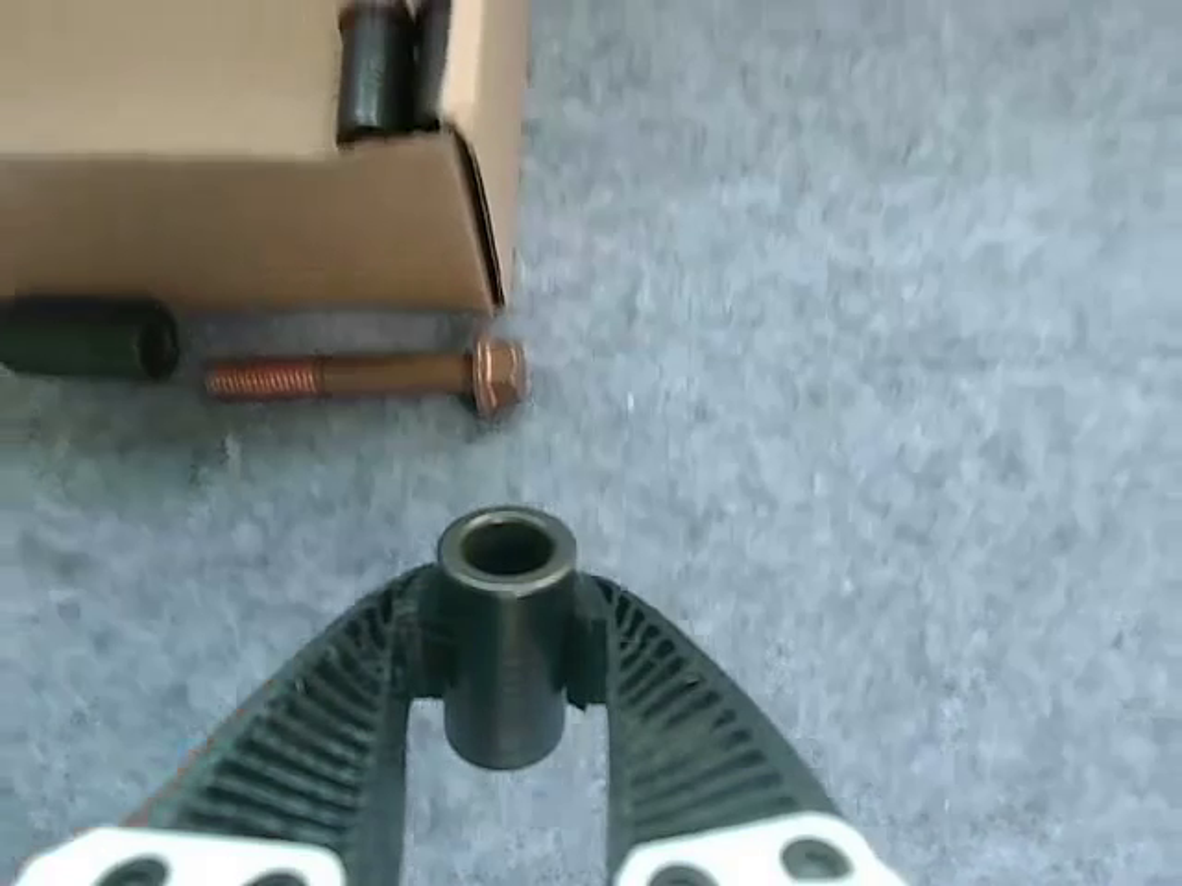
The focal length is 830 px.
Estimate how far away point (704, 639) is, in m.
0.182
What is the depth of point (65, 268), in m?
0.183
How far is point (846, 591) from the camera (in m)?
0.183
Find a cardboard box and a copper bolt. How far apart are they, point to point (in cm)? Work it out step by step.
Cardboard box: at (174, 170), depth ≈ 15.0 cm
Copper bolt: at (490, 373), depth ≈ 19.0 cm
Difference in the image plane ≈ 6.1 cm
Depth difference = 19.0 - 15.0 = 4.0 cm
Straight-line distance = sqrt(difference in the image plane^2 + depth difference^2) = sqrt(6.1^2 + 4.0^2) = 7.3 cm
